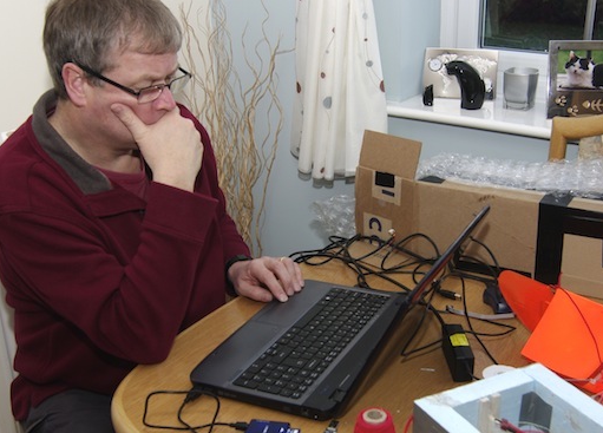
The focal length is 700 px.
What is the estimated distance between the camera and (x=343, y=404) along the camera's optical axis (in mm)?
1013

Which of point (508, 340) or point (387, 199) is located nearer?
point (508, 340)

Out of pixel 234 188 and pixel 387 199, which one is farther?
pixel 234 188

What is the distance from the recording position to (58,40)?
130 cm

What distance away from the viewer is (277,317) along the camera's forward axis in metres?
1.30

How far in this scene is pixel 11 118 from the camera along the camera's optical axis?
70.7 inches

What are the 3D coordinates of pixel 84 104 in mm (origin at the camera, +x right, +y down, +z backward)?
(-408, -210, -1322)

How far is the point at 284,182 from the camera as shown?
2517 mm

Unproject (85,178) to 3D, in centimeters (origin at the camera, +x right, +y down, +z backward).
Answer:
(-40, -7, -131)

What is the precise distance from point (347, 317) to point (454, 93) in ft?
3.80

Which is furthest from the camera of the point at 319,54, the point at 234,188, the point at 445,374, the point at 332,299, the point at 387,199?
the point at 234,188

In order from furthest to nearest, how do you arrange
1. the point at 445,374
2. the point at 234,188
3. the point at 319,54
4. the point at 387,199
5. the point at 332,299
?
the point at 234,188, the point at 319,54, the point at 387,199, the point at 332,299, the point at 445,374

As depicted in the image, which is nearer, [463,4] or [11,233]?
[11,233]

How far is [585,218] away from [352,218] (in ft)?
2.25

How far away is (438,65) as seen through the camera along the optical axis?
219cm

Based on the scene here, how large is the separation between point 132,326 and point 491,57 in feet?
4.76

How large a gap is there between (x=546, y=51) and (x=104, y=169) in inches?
56.9

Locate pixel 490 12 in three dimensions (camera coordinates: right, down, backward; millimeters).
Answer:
(601, -649, -2244)

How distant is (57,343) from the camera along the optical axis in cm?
137

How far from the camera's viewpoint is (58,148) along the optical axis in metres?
1.30

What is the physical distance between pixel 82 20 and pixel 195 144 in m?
0.30

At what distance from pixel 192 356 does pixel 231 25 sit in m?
1.50

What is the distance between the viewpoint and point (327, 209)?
74.7 inches
